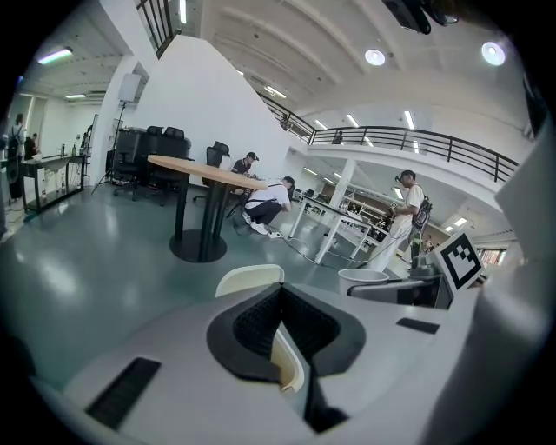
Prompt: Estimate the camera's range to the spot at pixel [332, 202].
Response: 373.0 centimeters from the camera.

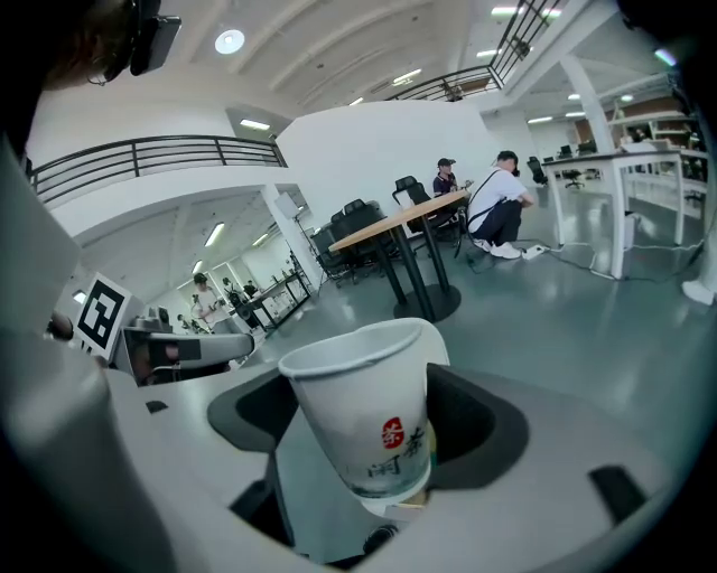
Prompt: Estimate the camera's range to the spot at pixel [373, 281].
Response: 216.5 centimeters from the camera.

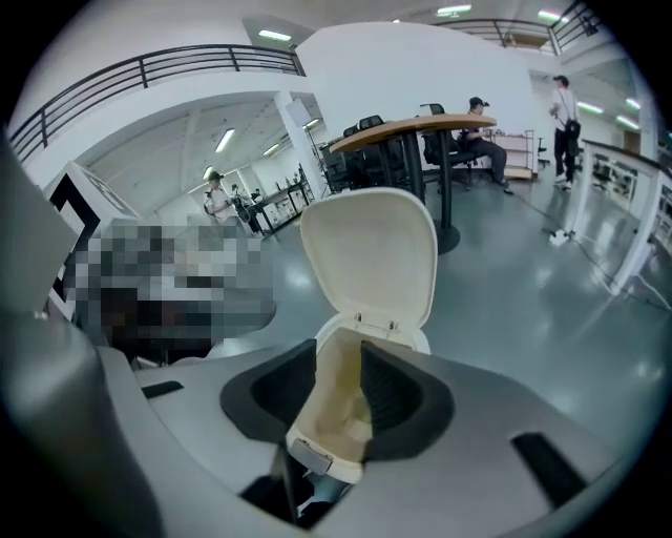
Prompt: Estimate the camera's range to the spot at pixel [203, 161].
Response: 324.6 centimeters from the camera.

